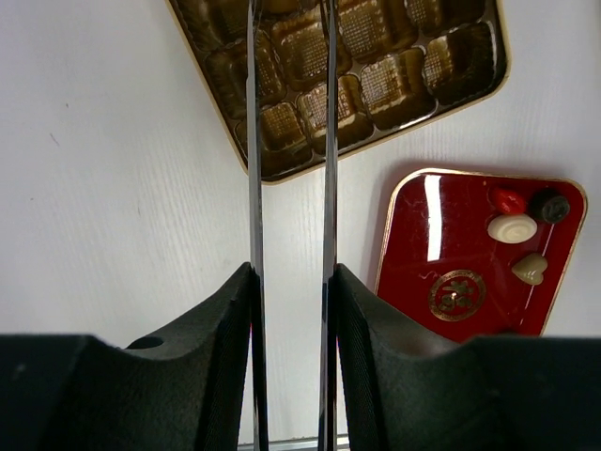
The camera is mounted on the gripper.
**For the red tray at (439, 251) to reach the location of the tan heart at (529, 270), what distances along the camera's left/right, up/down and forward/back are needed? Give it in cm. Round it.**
right by 8 centimeters / down by 2 centimeters / back by 0 centimeters

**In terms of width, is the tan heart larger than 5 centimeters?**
nope

